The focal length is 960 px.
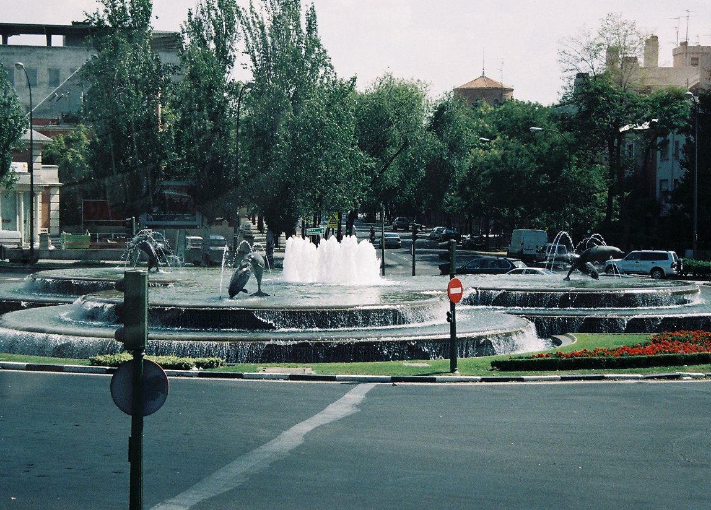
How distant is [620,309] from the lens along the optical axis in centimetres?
3528

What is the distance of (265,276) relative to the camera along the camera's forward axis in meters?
43.4

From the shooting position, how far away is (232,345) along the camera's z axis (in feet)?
76.6

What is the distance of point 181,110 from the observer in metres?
59.2

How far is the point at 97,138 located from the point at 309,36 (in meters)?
15.3

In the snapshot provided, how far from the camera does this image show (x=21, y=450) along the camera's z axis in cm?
1302

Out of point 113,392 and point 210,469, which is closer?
point 113,392

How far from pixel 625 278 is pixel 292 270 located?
15.2 metres

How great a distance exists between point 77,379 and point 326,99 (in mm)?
42836

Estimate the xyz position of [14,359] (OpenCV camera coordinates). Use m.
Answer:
(-7.91, 2.42, 22.22)

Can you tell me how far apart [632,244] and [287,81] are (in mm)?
30106

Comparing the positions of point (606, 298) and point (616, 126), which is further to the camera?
point (616, 126)

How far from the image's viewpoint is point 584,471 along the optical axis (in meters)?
12.2

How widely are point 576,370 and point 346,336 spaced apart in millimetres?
6154

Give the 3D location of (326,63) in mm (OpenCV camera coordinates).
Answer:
(-1861, -12127, 60565)

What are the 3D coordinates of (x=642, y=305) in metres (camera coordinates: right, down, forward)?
(10.75, 1.89, 35.77)

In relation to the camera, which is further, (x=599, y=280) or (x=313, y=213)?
(x=313, y=213)

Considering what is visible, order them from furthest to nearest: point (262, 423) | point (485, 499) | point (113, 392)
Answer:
point (262, 423) > point (485, 499) > point (113, 392)

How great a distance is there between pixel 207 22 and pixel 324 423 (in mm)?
48207

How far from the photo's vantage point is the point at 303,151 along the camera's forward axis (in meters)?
58.9

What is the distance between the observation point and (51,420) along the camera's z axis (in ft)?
49.2

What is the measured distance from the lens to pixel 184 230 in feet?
210

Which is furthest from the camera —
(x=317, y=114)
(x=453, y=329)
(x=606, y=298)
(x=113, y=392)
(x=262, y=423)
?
(x=317, y=114)
